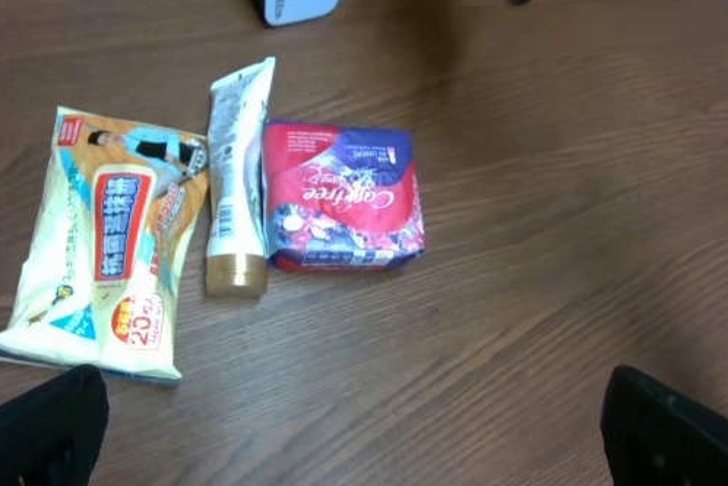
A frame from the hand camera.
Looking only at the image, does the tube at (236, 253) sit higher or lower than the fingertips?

higher

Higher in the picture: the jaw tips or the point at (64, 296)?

the point at (64, 296)

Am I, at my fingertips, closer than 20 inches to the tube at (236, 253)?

yes

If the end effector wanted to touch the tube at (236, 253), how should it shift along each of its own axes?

left 3.3 inches, down 4.2 inches, forward 9.5 inches

